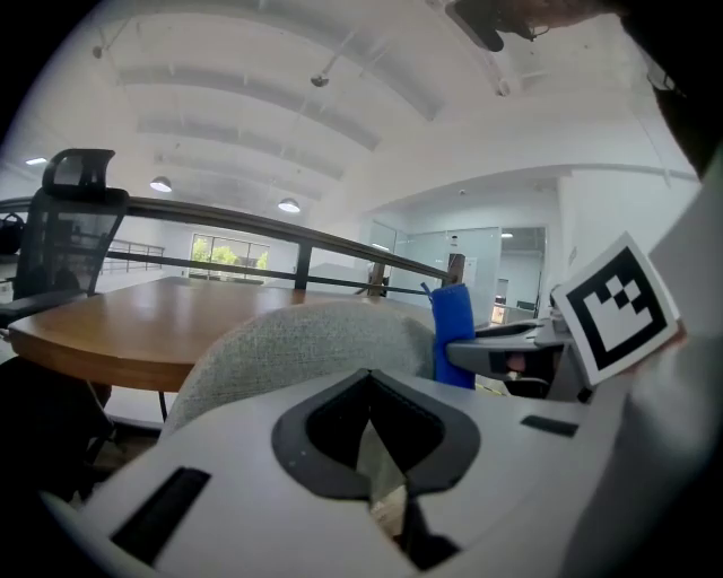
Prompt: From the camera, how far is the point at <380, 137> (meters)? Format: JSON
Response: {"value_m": 2.76}

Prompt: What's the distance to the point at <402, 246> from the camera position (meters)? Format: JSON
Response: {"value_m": 4.74}

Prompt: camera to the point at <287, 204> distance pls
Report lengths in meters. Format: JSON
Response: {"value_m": 3.31}

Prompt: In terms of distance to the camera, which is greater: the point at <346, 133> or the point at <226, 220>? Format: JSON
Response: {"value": "point at <346, 133>"}

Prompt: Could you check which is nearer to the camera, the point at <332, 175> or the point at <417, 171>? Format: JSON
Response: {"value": "point at <417, 171>"}

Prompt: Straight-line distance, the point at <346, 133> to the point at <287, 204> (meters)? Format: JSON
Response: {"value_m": 1.89}

